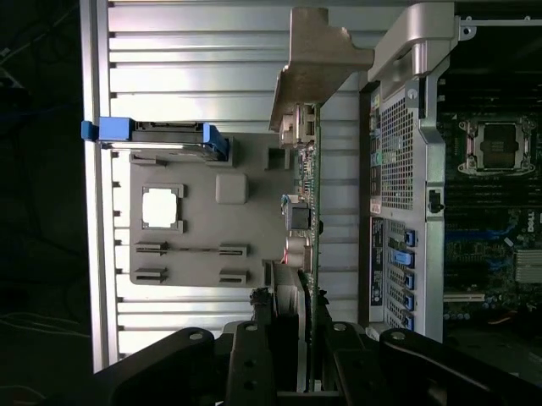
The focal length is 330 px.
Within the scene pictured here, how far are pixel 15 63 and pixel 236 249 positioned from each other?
1408mm

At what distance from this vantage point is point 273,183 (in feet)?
1.462

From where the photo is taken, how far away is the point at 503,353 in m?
0.371

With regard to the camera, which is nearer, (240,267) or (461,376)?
(461,376)

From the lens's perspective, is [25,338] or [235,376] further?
[25,338]

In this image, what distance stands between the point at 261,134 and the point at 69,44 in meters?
1.233

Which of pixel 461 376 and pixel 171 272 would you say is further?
pixel 171 272

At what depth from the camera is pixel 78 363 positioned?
52.87 inches

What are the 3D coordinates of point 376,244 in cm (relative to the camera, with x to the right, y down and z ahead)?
(14.0, 5.0, 43.9)

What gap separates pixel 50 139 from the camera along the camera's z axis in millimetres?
1273

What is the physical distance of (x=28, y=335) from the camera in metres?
1.342

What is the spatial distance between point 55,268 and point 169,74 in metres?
1.194

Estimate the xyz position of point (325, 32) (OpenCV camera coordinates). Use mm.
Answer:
(16, -51, 97)

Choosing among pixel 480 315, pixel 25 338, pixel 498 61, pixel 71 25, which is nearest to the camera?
pixel 498 61

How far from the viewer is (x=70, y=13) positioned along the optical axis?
4.124 ft

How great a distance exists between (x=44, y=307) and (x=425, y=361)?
1597mm

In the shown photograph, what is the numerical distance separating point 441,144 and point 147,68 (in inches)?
14.73

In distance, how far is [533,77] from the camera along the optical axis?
1.388 ft

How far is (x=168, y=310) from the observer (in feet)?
1.516

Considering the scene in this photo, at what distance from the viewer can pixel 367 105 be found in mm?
427

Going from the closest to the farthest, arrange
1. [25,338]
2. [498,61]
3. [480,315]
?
[498,61] → [480,315] → [25,338]

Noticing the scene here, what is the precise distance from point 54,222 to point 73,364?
0.584 m

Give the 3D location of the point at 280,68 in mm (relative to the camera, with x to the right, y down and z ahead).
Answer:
(14, -184, 442)
